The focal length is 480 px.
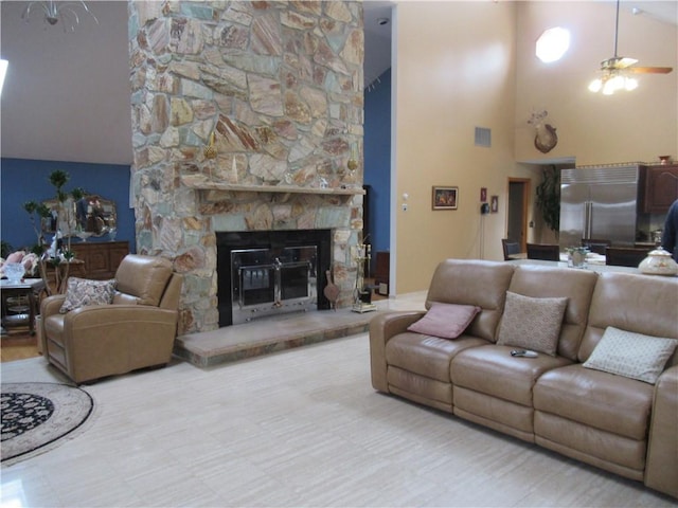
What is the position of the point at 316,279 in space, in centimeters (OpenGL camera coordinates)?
(-28, -32, -588)

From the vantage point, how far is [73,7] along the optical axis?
5.82 meters

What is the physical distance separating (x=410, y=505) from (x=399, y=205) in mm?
5286

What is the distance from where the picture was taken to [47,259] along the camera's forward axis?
5.44 m

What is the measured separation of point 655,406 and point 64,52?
7497mm

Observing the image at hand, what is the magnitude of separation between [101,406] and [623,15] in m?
8.96

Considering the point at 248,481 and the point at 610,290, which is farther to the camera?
the point at 610,290

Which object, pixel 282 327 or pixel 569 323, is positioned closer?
pixel 569 323

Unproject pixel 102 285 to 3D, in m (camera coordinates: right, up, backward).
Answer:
(-2.16, -0.28, -4.38)

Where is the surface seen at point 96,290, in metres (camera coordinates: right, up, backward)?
(-2.17, -0.33, -4.31)

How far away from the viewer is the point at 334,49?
5.84 meters

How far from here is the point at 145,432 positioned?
299cm

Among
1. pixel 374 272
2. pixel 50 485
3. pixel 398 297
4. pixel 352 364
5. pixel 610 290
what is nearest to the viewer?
pixel 50 485

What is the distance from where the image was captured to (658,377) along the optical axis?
240cm

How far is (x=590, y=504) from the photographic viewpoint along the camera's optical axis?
223cm

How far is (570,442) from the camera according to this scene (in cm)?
252

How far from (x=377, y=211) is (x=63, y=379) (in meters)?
5.95

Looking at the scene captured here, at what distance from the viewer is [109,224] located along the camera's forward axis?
9.62 metres

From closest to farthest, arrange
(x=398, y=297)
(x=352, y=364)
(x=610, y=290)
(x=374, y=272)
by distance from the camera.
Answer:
(x=610, y=290) < (x=352, y=364) < (x=398, y=297) < (x=374, y=272)

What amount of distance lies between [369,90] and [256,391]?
6.90 m

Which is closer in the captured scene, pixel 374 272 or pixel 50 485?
pixel 50 485

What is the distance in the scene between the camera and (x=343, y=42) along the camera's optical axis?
5.94m

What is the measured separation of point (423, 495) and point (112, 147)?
28.2 ft
